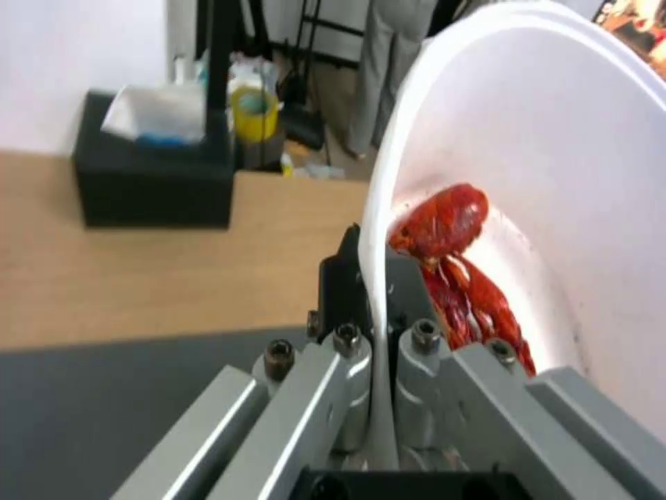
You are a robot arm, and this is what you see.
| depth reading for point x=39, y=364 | 375 millimeters |
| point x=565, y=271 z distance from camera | 228 millimeters |
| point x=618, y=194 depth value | 203 millimeters |
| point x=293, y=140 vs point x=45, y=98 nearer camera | point x=45, y=98 |
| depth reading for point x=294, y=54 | 2360 millimeters |
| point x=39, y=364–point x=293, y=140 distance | 1790 millimeters |
